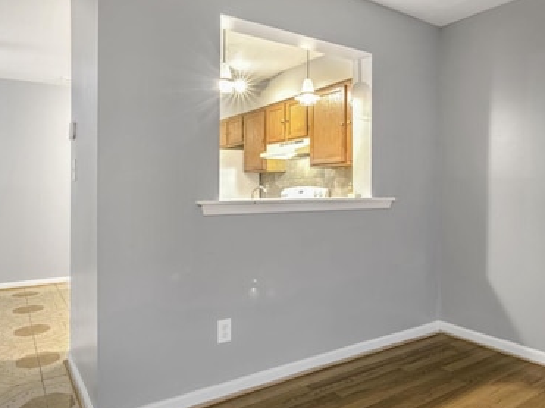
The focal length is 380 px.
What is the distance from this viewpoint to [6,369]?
8.60 feet

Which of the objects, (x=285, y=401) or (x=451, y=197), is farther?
(x=451, y=197)

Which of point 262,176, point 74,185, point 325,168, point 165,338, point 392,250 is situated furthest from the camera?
point 262,176

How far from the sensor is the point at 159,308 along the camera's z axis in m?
2.09

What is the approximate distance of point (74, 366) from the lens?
254 cm

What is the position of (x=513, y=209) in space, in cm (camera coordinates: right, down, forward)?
(184, 2, 313)

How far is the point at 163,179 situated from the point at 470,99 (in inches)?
107

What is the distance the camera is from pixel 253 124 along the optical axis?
490 centimetres

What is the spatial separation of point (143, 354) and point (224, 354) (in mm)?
502

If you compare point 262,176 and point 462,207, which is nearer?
point 462,207

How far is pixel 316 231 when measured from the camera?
2.74 meters

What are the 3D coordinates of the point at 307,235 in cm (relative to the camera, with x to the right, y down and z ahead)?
(23, 21, 269)

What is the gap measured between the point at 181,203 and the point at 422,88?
96.3 inches

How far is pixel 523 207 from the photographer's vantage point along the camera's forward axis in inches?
121

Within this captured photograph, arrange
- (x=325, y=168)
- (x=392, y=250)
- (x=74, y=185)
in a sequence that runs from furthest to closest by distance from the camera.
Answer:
(x=325, y=168), (x=392, y=250), (x=74, y=185)

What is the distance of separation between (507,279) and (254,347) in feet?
6.85

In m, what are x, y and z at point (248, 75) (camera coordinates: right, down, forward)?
(-0.33, -1.69, 4.91)

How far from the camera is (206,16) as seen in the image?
2157 millimetres

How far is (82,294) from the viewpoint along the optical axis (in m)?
2.28

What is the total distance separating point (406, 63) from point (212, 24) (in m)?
1.85

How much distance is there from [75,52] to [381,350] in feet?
10.3

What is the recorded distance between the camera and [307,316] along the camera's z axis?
2717mm

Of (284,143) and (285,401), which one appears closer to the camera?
(285,401)
